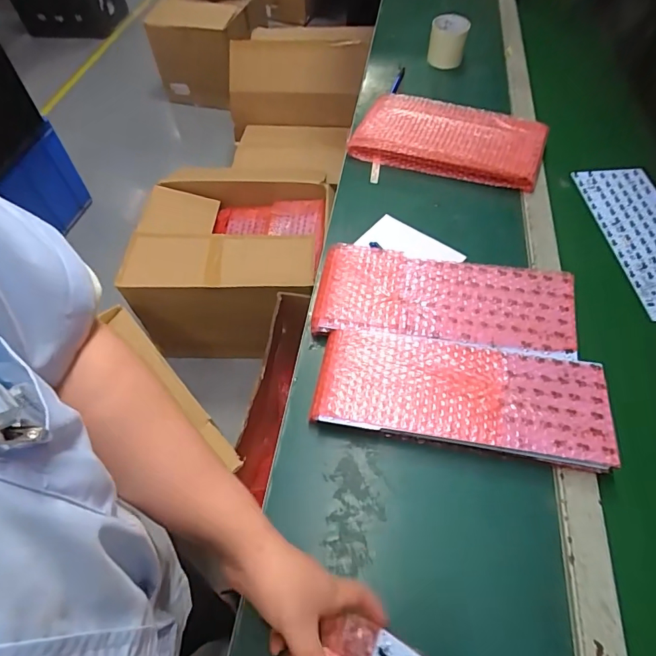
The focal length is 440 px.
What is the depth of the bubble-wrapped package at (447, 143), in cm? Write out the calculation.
Endpoints: (359, 123), (543, 156)
True size ≈ 33.6 cm
Apparent size = sqrt((543 - 359)^2 + (156 - 123)^2) = 187 px
Depth = focal length * true size / apparent size = 440 * 33.6 / 187 = 79.1 cm
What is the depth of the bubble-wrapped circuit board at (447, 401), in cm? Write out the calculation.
Endpoints: (319, 371), (612, 421)
True size ≈ 34.4 cm
Apparent size = sqrt((612 - 319)^2 + (421 - 371)^2) = 297 px
Depth = focal length * true size / apparent size = 440 * 34.4 / 297 = 51.0 cm
